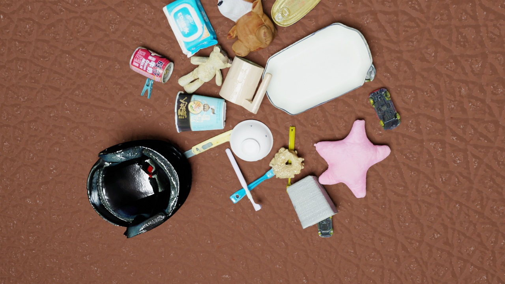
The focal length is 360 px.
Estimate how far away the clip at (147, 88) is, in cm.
99.3
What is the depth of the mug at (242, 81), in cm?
89.9
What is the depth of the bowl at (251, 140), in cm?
95.7
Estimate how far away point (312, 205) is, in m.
0.907
